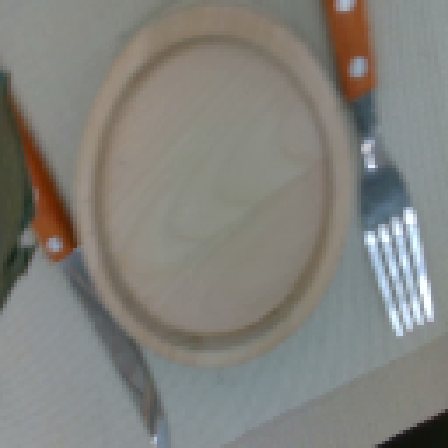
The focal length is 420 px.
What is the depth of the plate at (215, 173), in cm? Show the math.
Actual size: about 12.7 cm
Opposite edges: (78, 187), (351, 187)
Apparent size = 351 - 78 = 273 px
Depth = focal length * actual size / apparent size = 420 * 12.7 / 273 = 19.5 cm
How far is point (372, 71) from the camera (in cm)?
19.1
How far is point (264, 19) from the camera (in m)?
0.179
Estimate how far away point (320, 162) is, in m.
0.199
